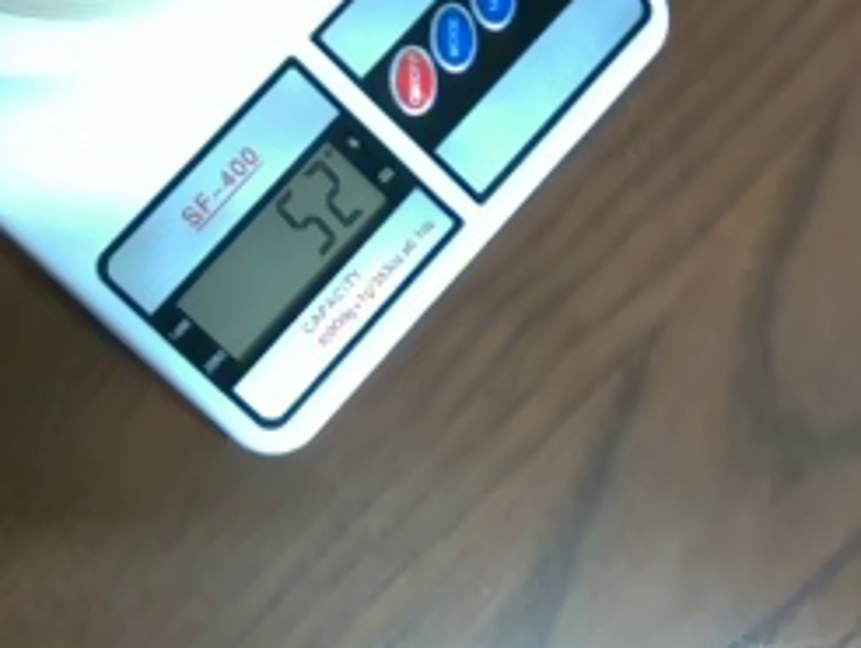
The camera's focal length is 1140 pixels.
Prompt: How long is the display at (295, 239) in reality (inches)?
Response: Around 2.0 in.

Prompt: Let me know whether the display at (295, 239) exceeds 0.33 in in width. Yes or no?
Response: Yes.

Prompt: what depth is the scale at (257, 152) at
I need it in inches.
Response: Around 10.2 in.

